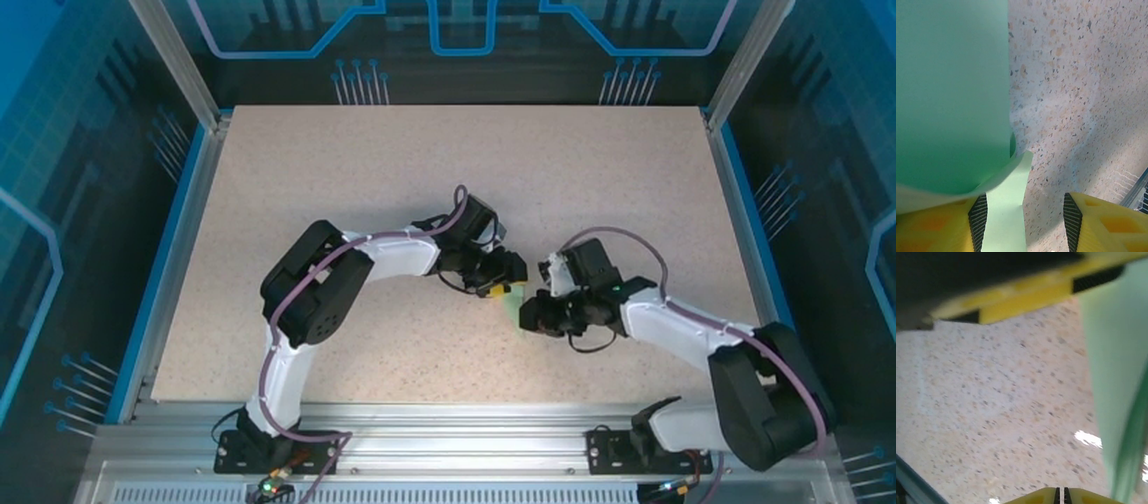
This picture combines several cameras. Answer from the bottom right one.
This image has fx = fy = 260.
Operator: How far must the fingertips go to be at the paper at (1126, 357) in m?
Robot: 0.065 m.
